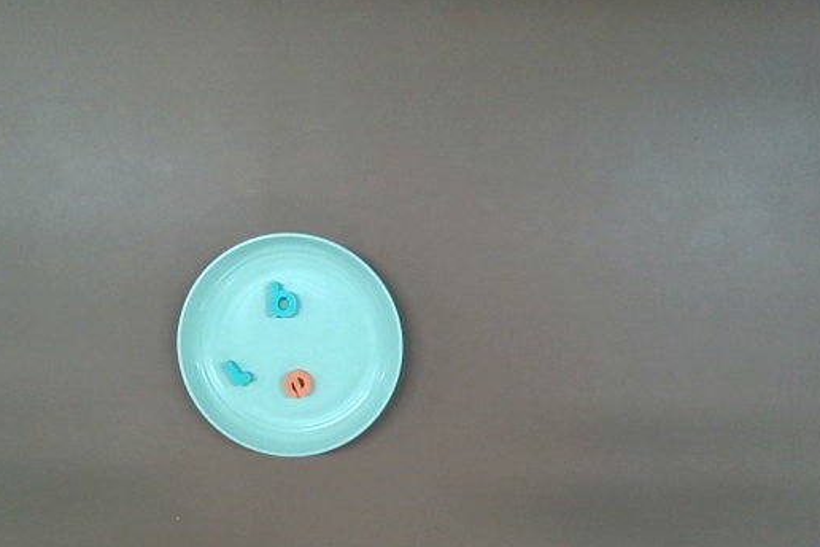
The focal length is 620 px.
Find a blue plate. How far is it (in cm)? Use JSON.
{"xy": [286, 302], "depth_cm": 55.3}
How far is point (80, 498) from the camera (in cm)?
59.1
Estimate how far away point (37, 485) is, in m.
0.591
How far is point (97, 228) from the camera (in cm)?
55.7
